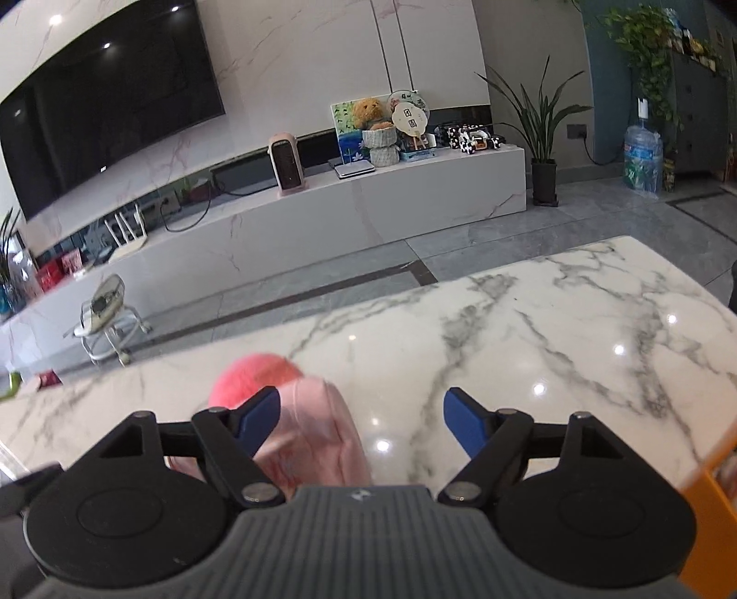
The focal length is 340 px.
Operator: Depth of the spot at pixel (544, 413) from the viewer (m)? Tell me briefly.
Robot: I'd say 0.22 metres.
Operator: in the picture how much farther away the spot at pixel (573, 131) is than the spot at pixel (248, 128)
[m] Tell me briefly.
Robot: 0.27 metres more distance.
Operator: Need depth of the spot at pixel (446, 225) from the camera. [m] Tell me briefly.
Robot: Estimated at 1.43 metres.
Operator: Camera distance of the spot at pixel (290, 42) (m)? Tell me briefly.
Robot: About 1.10 metres.
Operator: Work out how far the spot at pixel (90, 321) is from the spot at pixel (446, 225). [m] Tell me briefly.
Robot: roughly 1.52 metres
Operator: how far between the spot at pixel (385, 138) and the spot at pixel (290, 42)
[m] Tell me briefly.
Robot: That's roughly 0.61 metres.
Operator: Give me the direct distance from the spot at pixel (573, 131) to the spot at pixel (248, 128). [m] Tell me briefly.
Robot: Just about 1.77 metres.
